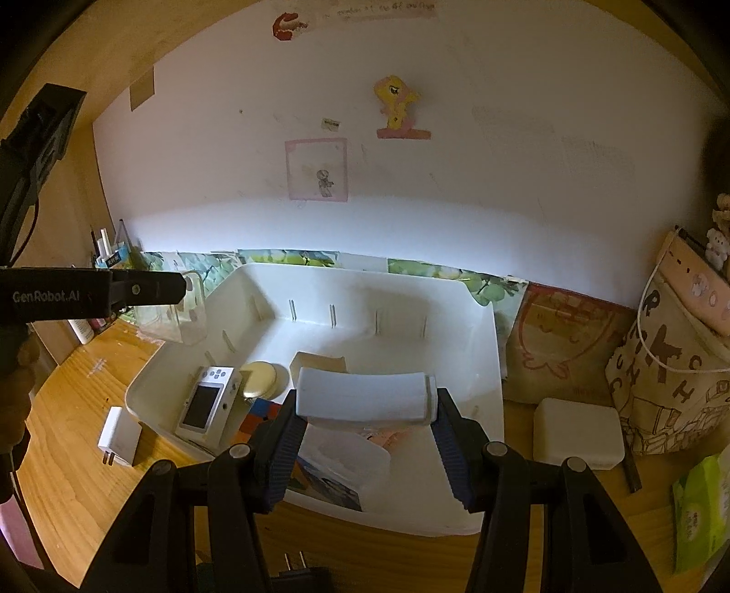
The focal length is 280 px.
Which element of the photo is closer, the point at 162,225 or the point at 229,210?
the point at 229,210

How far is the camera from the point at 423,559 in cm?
16.0

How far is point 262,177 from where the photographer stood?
0.281 m

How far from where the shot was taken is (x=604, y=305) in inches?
9.80

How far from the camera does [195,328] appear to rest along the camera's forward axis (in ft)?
0.515

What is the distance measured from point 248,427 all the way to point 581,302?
0.363 m

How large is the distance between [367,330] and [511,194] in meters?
0.234

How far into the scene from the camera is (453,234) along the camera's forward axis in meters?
0.266

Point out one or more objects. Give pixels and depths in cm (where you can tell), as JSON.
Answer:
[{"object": "white case", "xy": [365, 395], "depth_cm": 10.2}, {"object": "lidded tub", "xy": [340, 461], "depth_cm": 15.1}, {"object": "charger", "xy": [119, 436]}, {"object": "bench", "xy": [69, 456]}]

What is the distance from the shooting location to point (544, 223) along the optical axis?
22.7 centimetres

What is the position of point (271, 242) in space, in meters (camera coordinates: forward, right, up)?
(0.336, -0.125, 0.102)

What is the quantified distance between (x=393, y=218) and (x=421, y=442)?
223 millimetres

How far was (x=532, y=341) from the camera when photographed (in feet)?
1.026

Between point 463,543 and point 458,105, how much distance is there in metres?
0.372

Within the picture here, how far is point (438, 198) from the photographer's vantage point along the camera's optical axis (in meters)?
0.249

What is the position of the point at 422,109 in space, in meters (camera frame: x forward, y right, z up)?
(0.197, 0.047, 0.191)

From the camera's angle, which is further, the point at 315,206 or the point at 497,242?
the point at 315,206

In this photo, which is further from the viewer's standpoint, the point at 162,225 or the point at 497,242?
the point at 162,225
